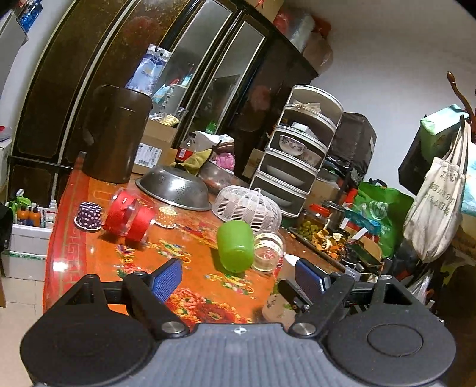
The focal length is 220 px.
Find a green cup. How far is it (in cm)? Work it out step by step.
Position in the image: (235, 247)
Endpoints: (217, 246), (254, 246)
Span in pixels = 254 − 217 = 37 px
Physical span ≈ 6.3 cm
Distance = focal length × physical span ÷ span in pixels = 220 × 6.3 ÷ 37 = 37.5 cm
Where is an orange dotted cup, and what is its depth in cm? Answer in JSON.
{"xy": [167, 217], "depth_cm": 42.4}
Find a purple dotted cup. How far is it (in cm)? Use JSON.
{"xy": [88, 216], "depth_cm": 28.2}
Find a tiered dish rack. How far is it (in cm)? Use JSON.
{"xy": [297, 149], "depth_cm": 77.2}
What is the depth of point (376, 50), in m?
1.283
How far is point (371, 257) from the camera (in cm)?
65.7
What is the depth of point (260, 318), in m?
0.286
